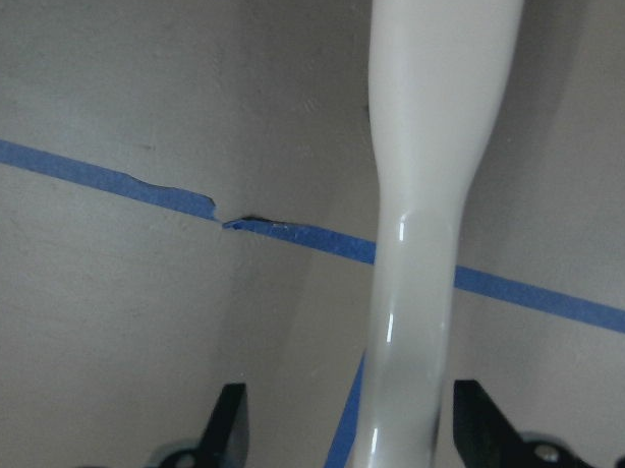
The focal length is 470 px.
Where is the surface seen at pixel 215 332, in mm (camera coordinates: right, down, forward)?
(-45, 45, 217)

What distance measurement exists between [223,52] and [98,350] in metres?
0.151

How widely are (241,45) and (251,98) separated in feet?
0.063

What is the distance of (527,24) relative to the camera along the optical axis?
0.165 m

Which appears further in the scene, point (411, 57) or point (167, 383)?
point (167, 383)

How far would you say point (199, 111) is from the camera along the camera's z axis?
0.611 ft

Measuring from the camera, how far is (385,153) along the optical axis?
13.4 cm

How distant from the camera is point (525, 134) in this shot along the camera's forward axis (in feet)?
0.580

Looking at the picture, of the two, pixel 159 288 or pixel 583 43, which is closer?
pixel 583 43

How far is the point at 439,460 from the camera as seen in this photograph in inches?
8.98

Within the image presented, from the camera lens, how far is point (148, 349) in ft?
0.735

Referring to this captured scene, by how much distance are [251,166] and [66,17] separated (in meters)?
0.089

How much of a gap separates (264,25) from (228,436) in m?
0.139

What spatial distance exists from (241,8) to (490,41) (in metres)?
0.093

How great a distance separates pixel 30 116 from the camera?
0.194 meters

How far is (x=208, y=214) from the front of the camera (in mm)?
200

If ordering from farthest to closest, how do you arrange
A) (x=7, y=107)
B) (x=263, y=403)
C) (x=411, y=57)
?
(x=263, y=403)
(x=7, y=107)
(x=411, y=57)

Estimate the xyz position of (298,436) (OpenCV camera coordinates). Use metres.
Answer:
(-0.007, 0.100, 0.232)

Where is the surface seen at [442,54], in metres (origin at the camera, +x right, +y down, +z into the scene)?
(0.034, -0.048, 0.125)

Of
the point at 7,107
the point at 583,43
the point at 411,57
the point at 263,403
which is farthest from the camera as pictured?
the point at 263,403

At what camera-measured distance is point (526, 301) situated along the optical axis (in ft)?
0.649

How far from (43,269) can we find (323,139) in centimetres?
14.1
